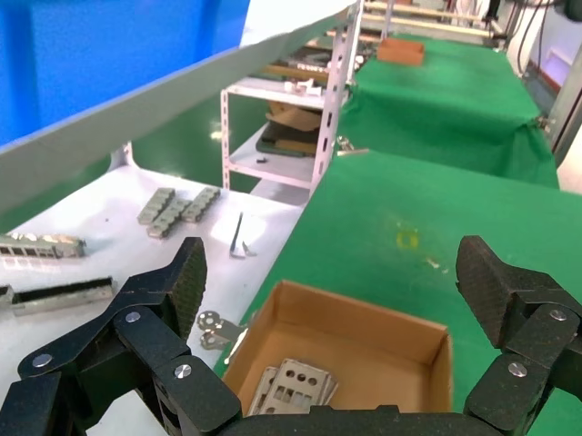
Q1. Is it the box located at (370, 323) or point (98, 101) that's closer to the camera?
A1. Point (98, 101) is nearer the lens.

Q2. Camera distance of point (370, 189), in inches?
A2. The depth is 27.7 inches.

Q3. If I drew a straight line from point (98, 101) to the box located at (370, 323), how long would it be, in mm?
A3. It's about 337 millimetres.

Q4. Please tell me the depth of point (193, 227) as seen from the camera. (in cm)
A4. Approximately 75.6 centimetres.

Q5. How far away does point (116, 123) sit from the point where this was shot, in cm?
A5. Its depth is about 18.1 centimetres.

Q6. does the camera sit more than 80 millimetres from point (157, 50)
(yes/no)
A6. Yes.

